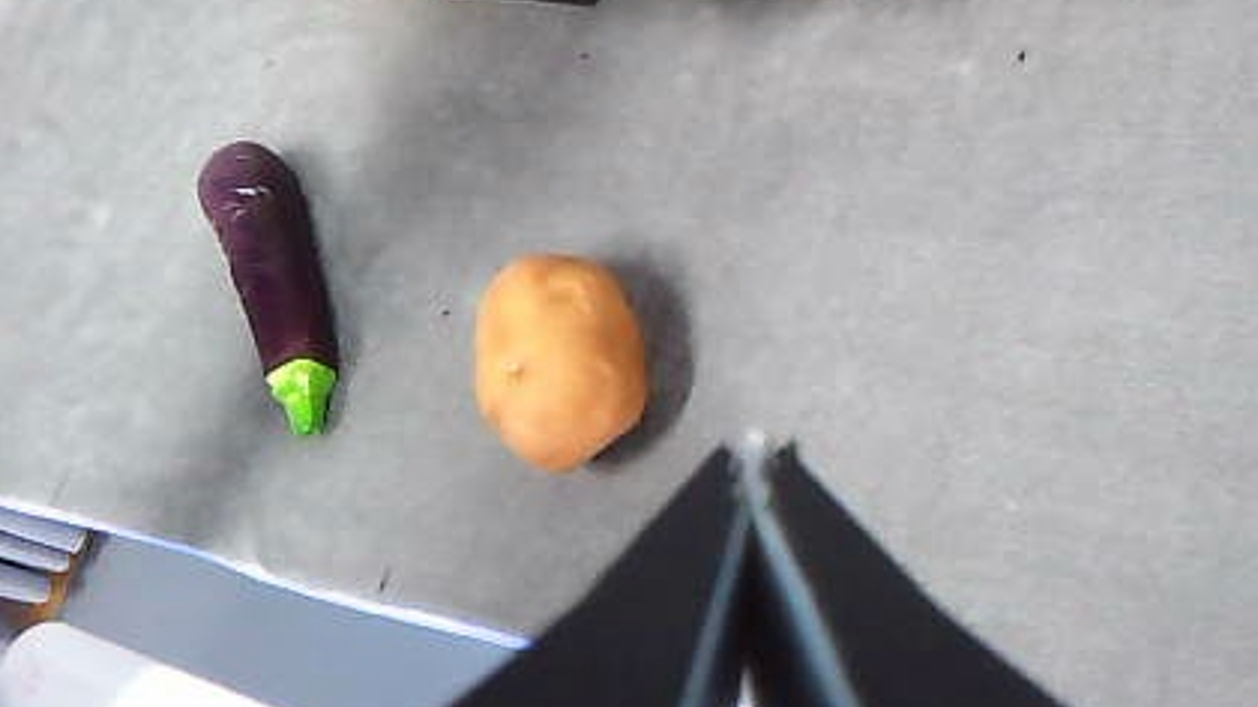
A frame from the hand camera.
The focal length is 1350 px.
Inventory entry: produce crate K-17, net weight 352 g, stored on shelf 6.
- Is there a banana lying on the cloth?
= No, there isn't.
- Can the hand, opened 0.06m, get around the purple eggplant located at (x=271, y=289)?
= yes
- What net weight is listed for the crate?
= 352 g
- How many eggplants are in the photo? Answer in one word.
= One
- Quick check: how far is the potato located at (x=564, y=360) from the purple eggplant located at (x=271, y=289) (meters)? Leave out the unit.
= 0.195
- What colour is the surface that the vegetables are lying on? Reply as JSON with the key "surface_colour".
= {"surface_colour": "grey"}
